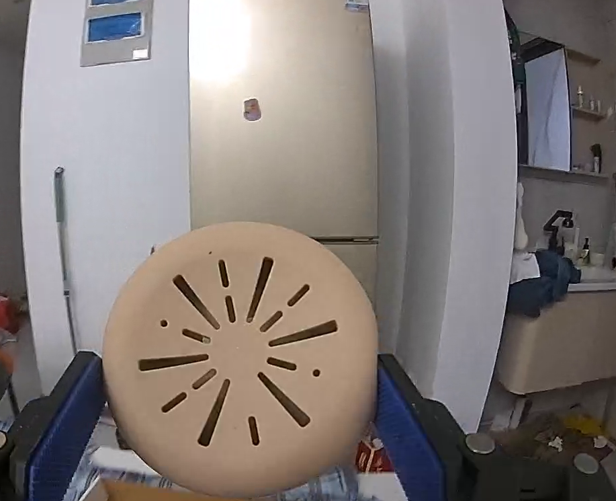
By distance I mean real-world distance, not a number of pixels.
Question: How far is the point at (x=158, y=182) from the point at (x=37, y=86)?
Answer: It's about 0.76 m.

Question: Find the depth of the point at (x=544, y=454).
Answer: Approximately 1.51 m.

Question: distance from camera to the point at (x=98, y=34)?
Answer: Estimated at 1.44 m.

